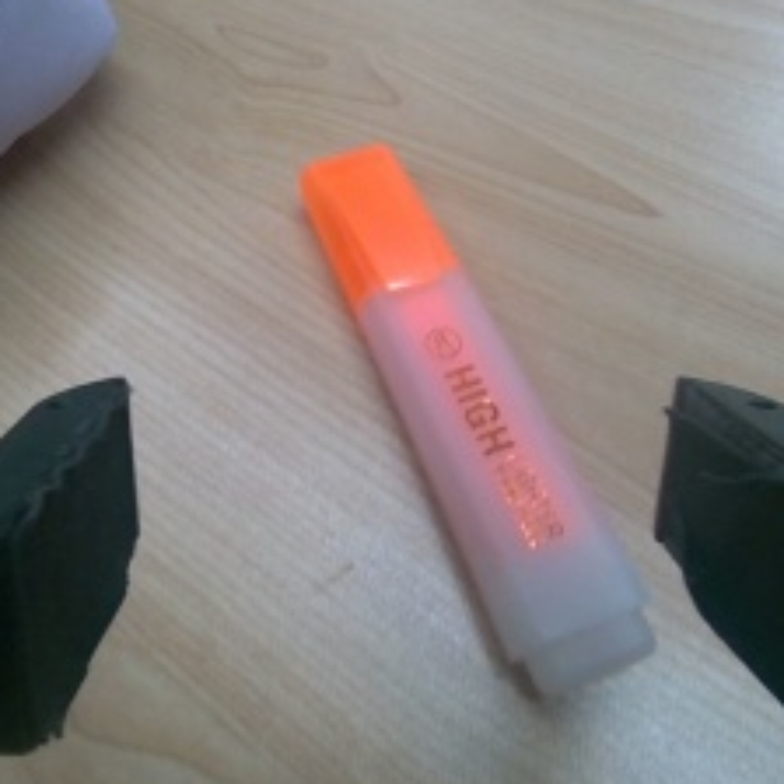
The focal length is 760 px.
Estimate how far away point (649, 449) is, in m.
0.151
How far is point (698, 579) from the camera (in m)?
0.089
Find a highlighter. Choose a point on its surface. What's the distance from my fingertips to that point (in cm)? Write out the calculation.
Where the fingertips would meet: at (391, 425), depth ≈ 11.2 cm
Highlighter: at (484, 435), depth ≈ 13.8 cm
Ahead = object depth - fingertip depth = 13.8 - 11.2 = 2.6 cm
Right of the fingertips ≈ 1.9 cm
Down from the fingertips ≈ 0.3 cm
Total distance = sqrt(ahead^2 + right^2 + down^2) = sqrt(2.6^2 + 1.9^2 + 0.3^2) = 3.2 cm
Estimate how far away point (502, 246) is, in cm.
17.7
